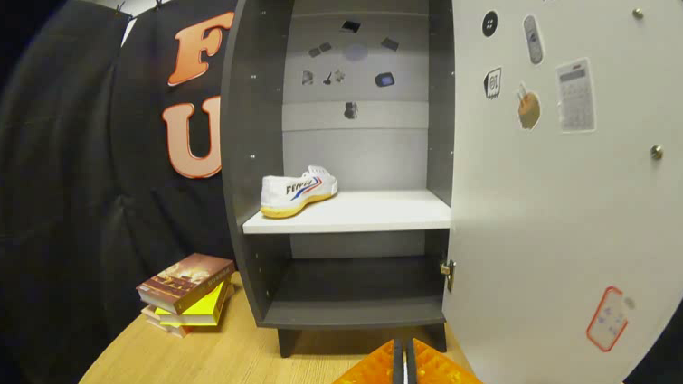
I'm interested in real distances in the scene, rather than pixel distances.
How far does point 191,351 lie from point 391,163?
70.0 centimetres

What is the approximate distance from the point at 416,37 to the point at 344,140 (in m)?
0.37

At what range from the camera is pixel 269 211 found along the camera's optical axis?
1.551ft

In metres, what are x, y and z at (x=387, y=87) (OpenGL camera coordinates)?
(0.103, 0.303, -0.695)

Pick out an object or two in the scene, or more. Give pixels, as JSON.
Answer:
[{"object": "shoe cabinet", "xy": [251, 154]}, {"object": "white shelf", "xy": [360, 213]}]

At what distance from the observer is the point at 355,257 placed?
77.2 cm

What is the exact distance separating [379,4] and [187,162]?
0.82 meters

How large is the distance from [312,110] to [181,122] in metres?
0.54

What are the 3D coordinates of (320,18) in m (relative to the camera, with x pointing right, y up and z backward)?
(-0.084, 0.529, -0.662)

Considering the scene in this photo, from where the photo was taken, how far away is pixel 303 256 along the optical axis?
77.6 cm

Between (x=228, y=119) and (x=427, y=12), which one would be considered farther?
(x=427, y=12)

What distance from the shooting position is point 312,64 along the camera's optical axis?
27.20 inches

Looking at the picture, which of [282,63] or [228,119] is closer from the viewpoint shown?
[228,119]

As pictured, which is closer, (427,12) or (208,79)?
(427,12)

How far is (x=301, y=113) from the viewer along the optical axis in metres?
0.71

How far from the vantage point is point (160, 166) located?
0.95 metres

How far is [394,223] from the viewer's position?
0.45 meters

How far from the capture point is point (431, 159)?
67.1cm
